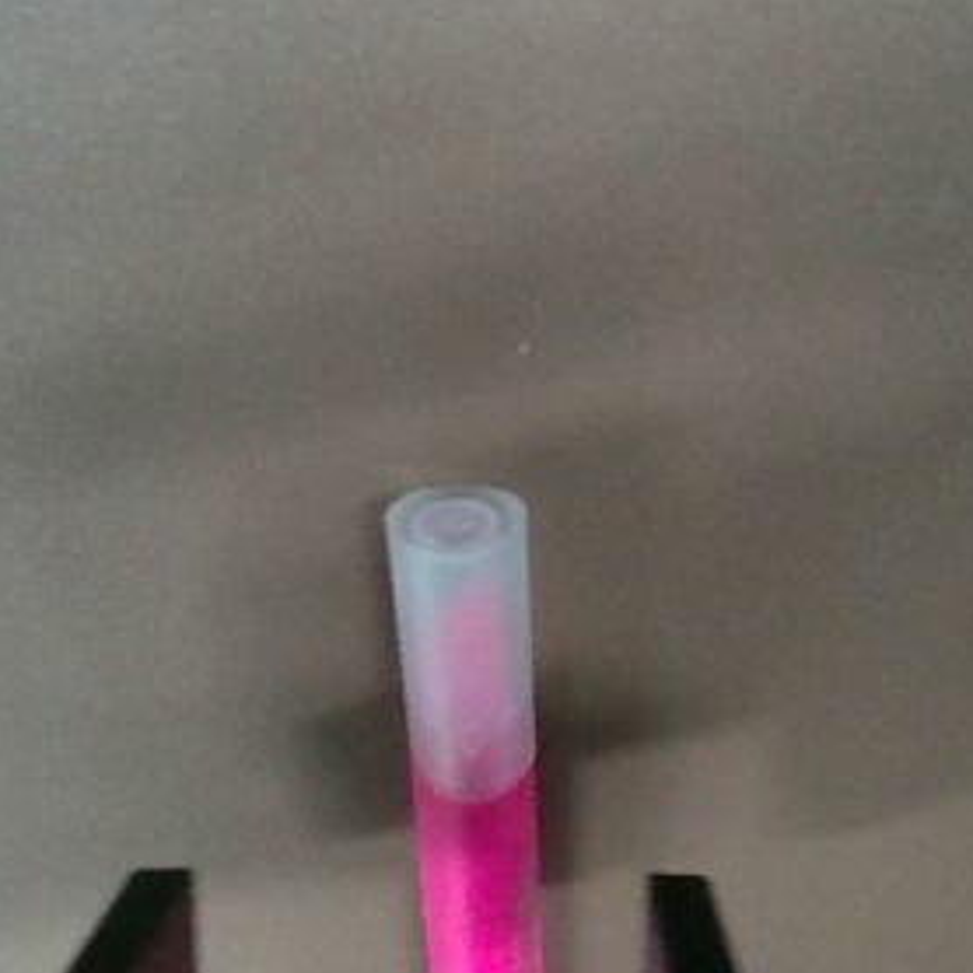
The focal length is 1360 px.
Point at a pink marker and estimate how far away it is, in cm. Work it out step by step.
Pixel: (484, 960)
Edge pixels: (417, 869), (540, 862)
Size in the image = √((540 - 417)² + (869 - 862)²) = 123 px
Physical size ≈ 1.6 cm
Distance = focal length × physical size / size in the image = 1360 × 1.6 / 123 = 17.7 cm
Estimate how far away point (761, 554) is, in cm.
16.1
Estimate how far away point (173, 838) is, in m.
0.187
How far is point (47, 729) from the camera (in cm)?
17.8
